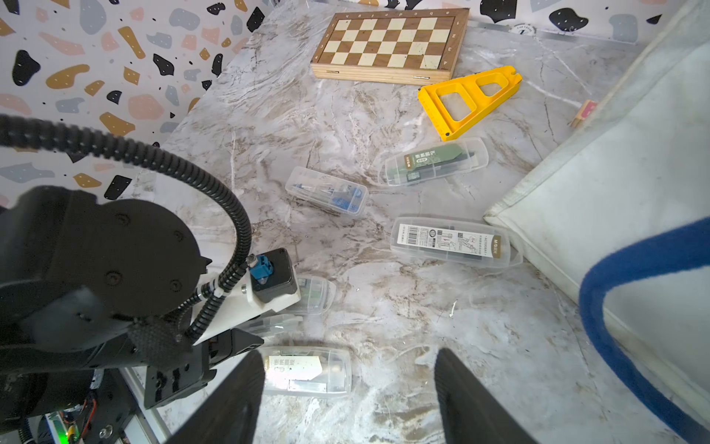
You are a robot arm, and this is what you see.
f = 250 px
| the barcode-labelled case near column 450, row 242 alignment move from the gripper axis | 11.2 cm right, then 5.9 cm down |
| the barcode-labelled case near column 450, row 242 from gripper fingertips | 21.9 cm |
